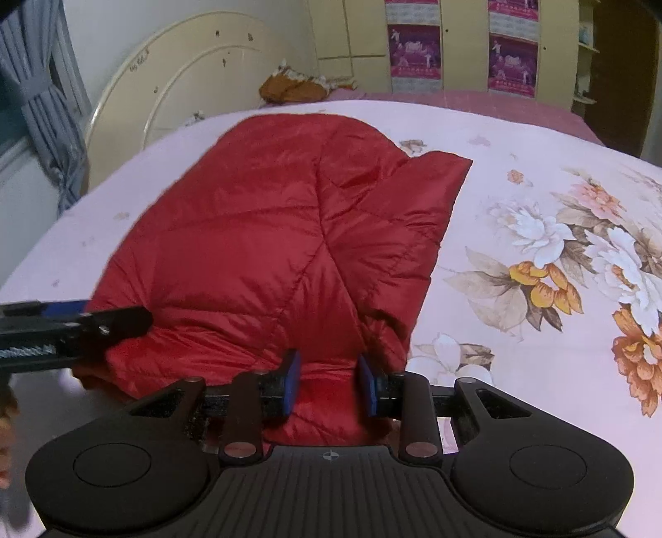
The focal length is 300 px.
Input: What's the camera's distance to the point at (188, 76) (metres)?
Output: 0.922 m
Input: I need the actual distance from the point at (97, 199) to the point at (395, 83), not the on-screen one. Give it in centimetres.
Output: 226.0 cm
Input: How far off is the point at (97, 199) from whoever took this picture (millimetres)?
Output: 419 mm
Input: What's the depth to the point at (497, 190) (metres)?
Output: 0.293 m
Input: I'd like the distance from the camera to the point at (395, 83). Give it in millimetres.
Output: 1951 mm
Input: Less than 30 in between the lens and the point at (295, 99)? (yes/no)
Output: no
